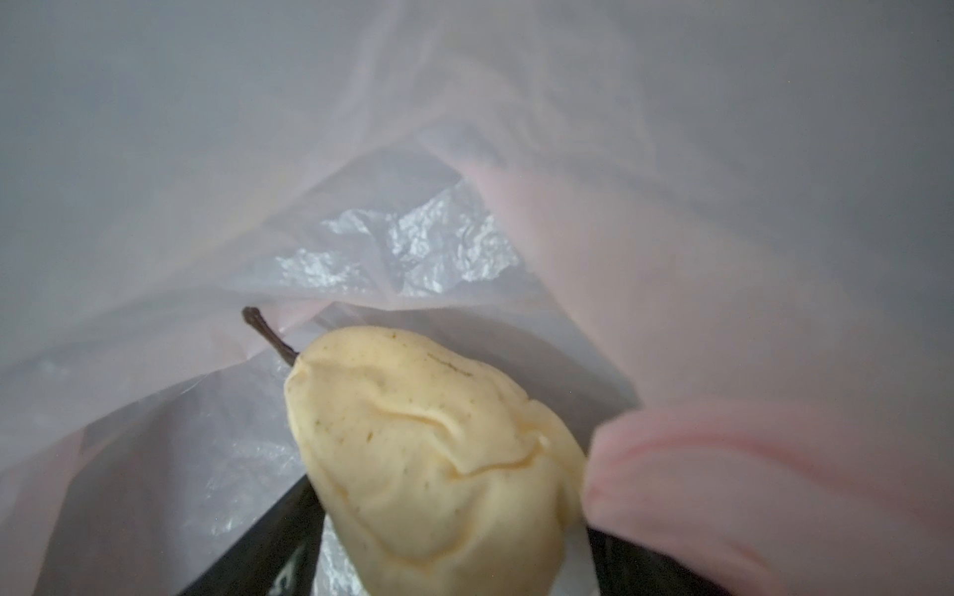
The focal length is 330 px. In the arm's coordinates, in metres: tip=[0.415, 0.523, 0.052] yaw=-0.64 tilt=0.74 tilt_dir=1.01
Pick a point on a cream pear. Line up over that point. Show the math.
Cream pear: pixel (434, 453)
Going straight down, the gripper lands at: (454, 488)
Gap right in the picture ≈ -0.003 m
Gap up in the picture ≈ 0.011 m
Picture right, in the arm's axes = (cos(yaw), sin(yaw)) = (cos(-0.64), sin(-0.64)) = (0.802, -0.597)
Picture up, in the arm's axes = (-sin(yaw), cos(yaw)) = (0.597, 0.802)
Move = gap right × picture right + gap up × picture up = -0.003 × (0.802, -0.597) + 0.011 × (0.597, 0.802) = (0.004, 0.011) m
Target = tip + move = (0.415, 0.523) + (0.004, 0.011) = (0.419, 0.534) m
Length of the move = √(0.004² + 0.011²) = 0.012 m
Lined up already (within 0.02 m)? 0.012 < 0.02, so yes
